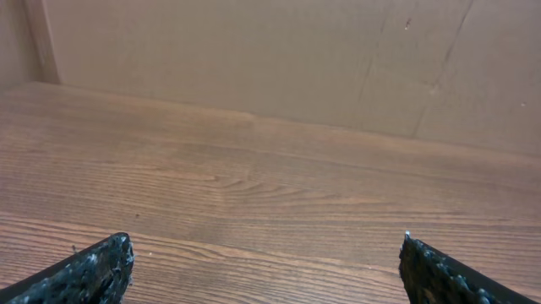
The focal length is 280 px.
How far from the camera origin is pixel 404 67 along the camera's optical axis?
0.565m

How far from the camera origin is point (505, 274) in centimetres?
31.6

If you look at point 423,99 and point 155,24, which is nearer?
point 155,24

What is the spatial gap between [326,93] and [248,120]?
7.12 inches

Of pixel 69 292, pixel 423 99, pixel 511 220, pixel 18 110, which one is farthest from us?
pixel 423 99

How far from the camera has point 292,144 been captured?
52.0 centimetres

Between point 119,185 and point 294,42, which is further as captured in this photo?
point 294,42

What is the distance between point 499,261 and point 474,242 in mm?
30

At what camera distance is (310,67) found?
0.575 meters

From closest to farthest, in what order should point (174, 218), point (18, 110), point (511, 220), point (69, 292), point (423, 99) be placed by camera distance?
point (69, 292) < point (174, 218) < point (511, 220) < point (18, 110) < point (423, 99)

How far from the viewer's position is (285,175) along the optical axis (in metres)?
0.431

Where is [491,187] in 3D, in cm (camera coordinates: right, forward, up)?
(39.0, 48.3, -6.3)

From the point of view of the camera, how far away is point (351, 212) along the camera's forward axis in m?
0.375

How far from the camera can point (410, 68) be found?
565mm

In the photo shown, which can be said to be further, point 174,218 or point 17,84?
point 17,84

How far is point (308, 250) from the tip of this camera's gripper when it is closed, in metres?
0.231

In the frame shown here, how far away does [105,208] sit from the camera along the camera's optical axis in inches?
12.69

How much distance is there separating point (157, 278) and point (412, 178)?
419 mm

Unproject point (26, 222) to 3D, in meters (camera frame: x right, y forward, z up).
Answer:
(-0.261, 0.290, -0.075)

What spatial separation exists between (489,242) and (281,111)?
431mm

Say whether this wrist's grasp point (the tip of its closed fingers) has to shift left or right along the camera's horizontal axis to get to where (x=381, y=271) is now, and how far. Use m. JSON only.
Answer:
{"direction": "right", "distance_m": 0.121}

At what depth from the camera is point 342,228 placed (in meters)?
0.347

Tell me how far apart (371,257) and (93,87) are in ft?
2.193

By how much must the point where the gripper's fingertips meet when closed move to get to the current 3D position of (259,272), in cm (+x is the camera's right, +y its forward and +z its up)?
(-1.1, 18.2, -8.8)

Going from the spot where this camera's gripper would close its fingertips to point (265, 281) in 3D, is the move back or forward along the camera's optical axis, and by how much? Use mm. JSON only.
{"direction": "forward", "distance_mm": 173}

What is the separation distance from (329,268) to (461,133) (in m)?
0.525

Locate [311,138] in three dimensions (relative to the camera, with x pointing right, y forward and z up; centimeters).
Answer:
(8.1, 55.7, 2.9)
